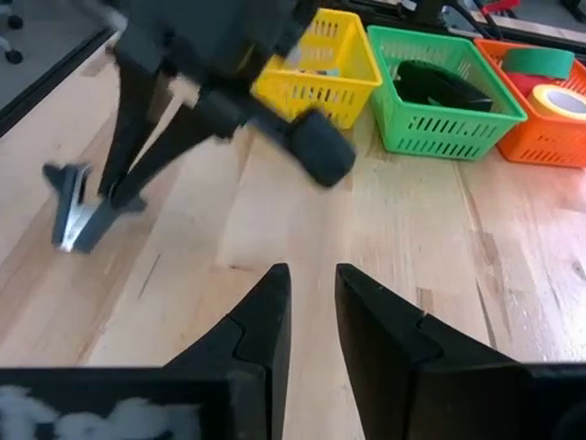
<question>Going by depth from the camera, is the spot at pixel x=7, y=356 the nearer one relative to the staple remover at x=76, y=218? Reply YES or NO.</question>
<answer>YES</answer>
<question>What's the distance between the black stapler at x=438, y=83 and the staple remover at x=76, y=218 (mm)?</question>
<answer>326mm</answer>
<question>Checking: how far is the black stapler at x=438, y=83 from my camera right now (mm)?</question>
<answer>374mm</answer>
<question>Depth reading at the spot at pixel x=473, y=355 (mm)?</question>
<answer>62mm</answer>
<question>The spot at pixel x=553, y=370 is how far from the camera (mm)?</question>
<answer>38mm</answer>
